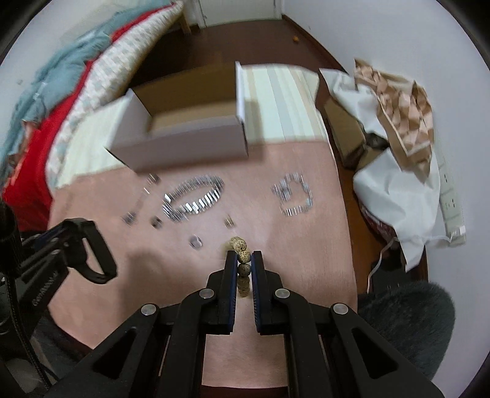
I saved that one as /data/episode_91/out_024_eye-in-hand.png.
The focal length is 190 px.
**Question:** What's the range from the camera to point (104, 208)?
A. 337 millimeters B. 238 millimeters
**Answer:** B

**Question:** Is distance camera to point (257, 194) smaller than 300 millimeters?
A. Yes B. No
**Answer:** A

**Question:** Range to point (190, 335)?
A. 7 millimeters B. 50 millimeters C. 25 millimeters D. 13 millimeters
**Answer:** B

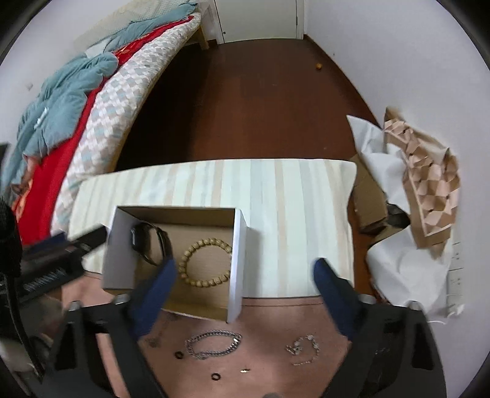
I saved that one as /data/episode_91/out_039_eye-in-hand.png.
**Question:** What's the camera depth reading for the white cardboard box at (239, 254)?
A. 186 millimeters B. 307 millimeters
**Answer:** A

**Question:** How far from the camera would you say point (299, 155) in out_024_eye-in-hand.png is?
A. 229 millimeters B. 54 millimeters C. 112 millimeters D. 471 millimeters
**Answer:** A

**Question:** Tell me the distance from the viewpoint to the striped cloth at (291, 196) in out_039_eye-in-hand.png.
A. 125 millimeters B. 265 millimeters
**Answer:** B

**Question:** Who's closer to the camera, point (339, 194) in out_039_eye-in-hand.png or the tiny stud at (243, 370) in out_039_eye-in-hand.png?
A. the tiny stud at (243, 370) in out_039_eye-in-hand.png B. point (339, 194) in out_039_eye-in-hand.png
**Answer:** A

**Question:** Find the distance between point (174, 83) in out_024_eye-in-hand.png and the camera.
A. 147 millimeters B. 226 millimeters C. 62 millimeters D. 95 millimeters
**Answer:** B

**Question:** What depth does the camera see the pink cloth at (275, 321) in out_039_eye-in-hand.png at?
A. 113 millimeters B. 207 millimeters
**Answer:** B

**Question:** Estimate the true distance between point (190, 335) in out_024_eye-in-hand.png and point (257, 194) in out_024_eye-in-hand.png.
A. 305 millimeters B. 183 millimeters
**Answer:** B

